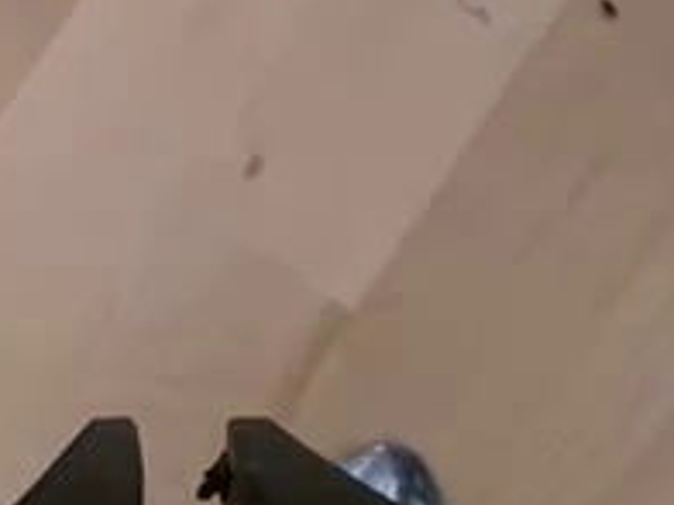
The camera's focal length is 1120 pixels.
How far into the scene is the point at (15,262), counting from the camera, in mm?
~251 millimetres.
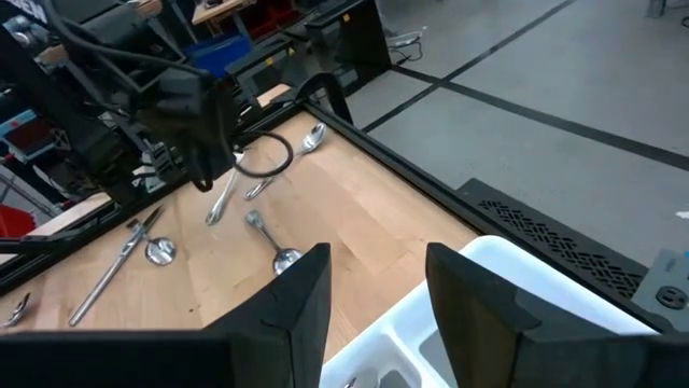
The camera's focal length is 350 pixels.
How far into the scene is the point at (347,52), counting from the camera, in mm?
~2513 millimetres.
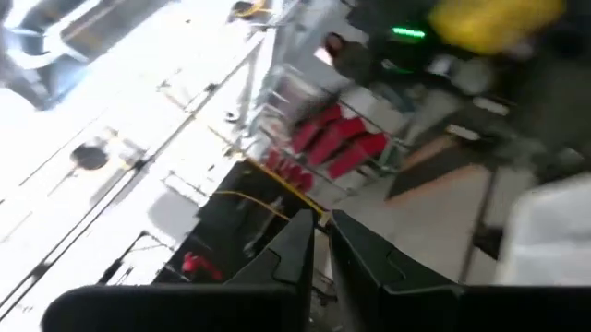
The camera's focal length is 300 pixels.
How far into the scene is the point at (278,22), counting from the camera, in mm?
~3769 millimetres.
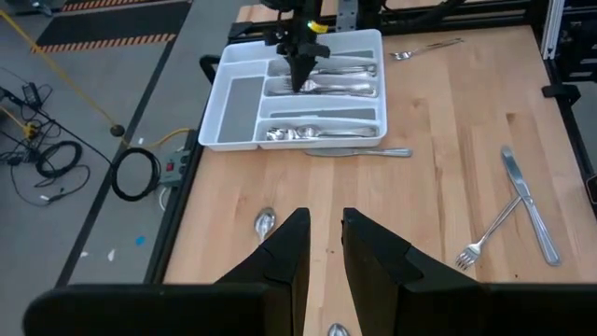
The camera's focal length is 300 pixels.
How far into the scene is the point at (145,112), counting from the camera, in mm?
~1983 millimetres.
